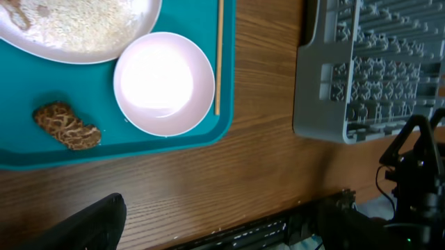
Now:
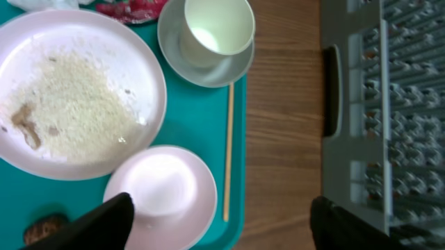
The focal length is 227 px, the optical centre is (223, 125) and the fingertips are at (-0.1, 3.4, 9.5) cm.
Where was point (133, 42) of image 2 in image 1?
out of view
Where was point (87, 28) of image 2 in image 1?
out of view
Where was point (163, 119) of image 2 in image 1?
[160, 8]
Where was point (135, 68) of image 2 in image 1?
out of view
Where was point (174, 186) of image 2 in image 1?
[175, 76]
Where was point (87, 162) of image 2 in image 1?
[84, 50]
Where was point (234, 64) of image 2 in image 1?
out of view
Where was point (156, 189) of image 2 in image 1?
[158, 78]
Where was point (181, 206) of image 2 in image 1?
[182, 97]
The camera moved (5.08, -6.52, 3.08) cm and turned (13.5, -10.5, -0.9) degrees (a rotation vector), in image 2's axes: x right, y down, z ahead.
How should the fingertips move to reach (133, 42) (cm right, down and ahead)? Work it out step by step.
Same point in image 1: out of view, so can't triangulate
Estimated depth ≈ 26.5 cm
Right of the camera ≈ -10.6 cm
Down from the camera ≈ -9.9 cm
From the fingertips = (right, down, depth) − fingertips = (-10.6, -9.9, 26.5) − (-0.1, 3.4, 9.5) = (-10.5, -13.3, 17.0) cm
Between the fingers? no
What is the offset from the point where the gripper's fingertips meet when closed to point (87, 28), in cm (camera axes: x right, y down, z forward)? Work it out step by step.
Same point in image 1: out of view, so can't triangulate
Estimated depth ≈ 25.2 cm
Right of the camera ≈ -15.3 cm
Down from the camera ≈ -10.9 cm
From the fingertips = (right, down, depth) − fingertips = (-15.3, -10.9, 25.2) − (-0.1, 3.4, 9.5) = (-15.2, -14.3, 15.7) cm
Between the fingers? no
